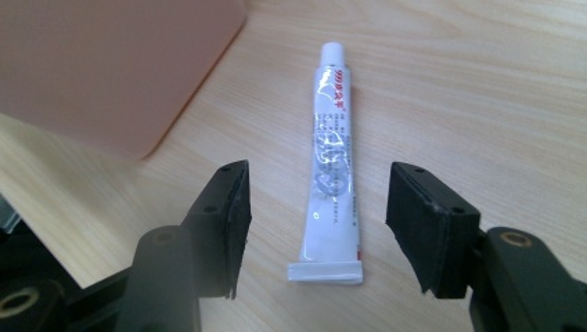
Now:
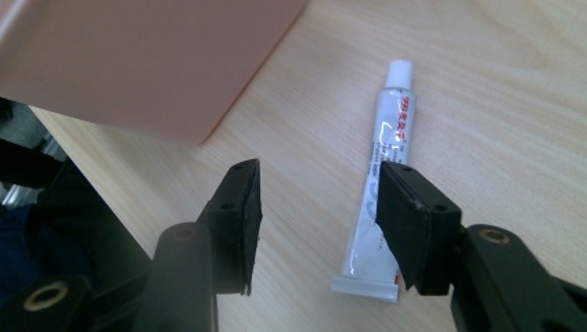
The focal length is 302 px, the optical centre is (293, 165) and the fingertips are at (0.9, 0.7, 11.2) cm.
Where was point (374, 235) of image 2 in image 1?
[326, 210]
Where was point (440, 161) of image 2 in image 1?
[383, 129]
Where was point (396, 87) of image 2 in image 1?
[330, 64]
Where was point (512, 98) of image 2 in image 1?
[439, 65]
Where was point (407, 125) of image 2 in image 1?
[344, 95]
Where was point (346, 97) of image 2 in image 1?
[288, 90]
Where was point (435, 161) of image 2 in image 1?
[377, 130]
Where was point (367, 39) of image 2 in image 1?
[302, 40]
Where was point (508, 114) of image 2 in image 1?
[439, 78]
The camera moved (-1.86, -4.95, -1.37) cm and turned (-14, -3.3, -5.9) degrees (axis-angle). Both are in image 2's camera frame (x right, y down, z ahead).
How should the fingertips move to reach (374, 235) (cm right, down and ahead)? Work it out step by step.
Match in image 1: (326, 210)
Lens distortion: small
Corrected for the turn = (326, 210) rotated by (14, 3.3, 5.9) degrees = (342, 140)
Disparity in y = 140 - 235 = -95 px
Pixels from centre = 140 - 165 = -25 px
Depth = (focal length × move down - pixels from centre × move ahead) / disparity = (302 × (-4.95) - (-25) × (-1.37)) / (-95) = (-1494.9 - 34.25) / (-95) = -1529.15 / (-95) = 16.1 cm
Right of the camera = (x - centre x) × depth / focal length = (374 - 293) × 16.1 / 302 = 4.3 cm
Down from the camera = (y - centre y) × depth / focal length = (235 - 165) × 16.1 / 302 = 3.7 cm
From the fingertips = (right, down, depth) - fingertips = (4.3, 3.7, 16.1) - (0.9, 0.7, 11.2) = (3.4, 3.0, 4.9) cm
Between the fingers? no
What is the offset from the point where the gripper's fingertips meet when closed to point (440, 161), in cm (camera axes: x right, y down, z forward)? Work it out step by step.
Match in image 1: (383, 129)
Lens distortion: small
Corrected for the turn = (383, 129) rotated by (14, 3.3, 5.9) degrees = (416, 60)
Disparity in y = 60 - 161 = -101 px
Pixels from centre = 60 - 165 = -105 px
Depth = (focal length × move down - pixels from centre × move ahead) / disparity = (302 × (-4.95) - (-105) × (-1.37)) / (-101) = (-1494.9 - 143.85) / (-101) = -1638.75 / (-101) = 16.2 cm
Right of the camera = (x - centre x) × depth / focal length = (440 - 293) × 16.2 / 302 = 7.9 cm
Down from the camera = (y - centre y) × depth / focal length = (161 - 165) × 16.2 / 302 = -0.2 cm
From the fingertips = (right, down, depth) - fingertips = (7.9, -0.2, 16.2) - (0.9, 0.7, 11.2) = (7.0, -0.9, 5.0) cm
Between the fingers? no
